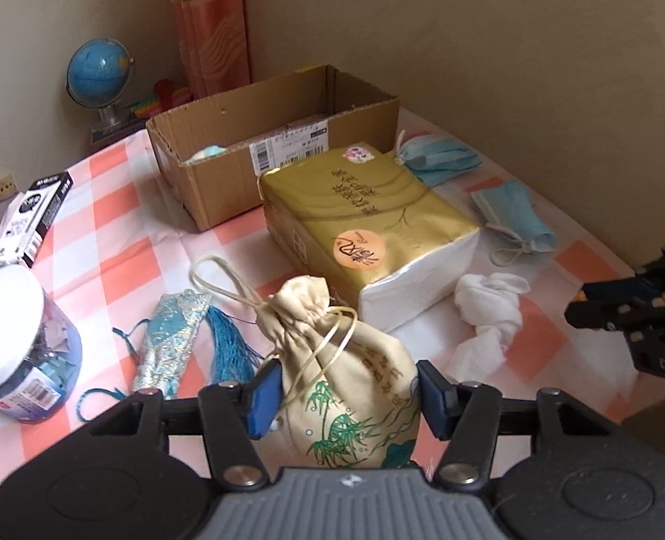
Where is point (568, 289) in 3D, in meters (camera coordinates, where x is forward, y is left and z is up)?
(0.259, -0.195, -0.015)

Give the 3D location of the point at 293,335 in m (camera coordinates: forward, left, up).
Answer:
(0.148, 0.016, -0.027)

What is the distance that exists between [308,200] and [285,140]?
91mm

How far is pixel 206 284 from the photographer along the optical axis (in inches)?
10.53

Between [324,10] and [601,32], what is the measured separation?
465mm

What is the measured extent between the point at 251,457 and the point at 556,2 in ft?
1.323

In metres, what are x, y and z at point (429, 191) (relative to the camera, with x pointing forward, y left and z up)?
(0.248, -0.068, 0.056)

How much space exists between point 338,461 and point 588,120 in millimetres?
355

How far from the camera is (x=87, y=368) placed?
0.749 feet

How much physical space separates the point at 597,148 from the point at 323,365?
0.329m

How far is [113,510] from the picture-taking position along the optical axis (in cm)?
4.4

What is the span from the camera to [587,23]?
0.705 ft

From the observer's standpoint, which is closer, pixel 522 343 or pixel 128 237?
pixel 522 343

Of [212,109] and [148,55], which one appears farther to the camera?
[148,55]

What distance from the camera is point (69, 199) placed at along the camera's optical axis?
14.64 inches

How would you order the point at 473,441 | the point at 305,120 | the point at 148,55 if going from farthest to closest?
the point at 148,55 > the point at 305,120 > the point at 473,441

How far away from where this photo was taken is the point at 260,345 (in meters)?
0.240

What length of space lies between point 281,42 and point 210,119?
0.451 m

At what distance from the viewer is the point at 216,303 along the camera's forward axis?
0.863ft

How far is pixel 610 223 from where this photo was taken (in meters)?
0.291

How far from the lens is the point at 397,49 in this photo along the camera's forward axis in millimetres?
440

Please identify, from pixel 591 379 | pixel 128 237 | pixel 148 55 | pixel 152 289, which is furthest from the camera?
pixel 148 55

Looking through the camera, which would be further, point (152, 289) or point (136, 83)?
point (136, 83)
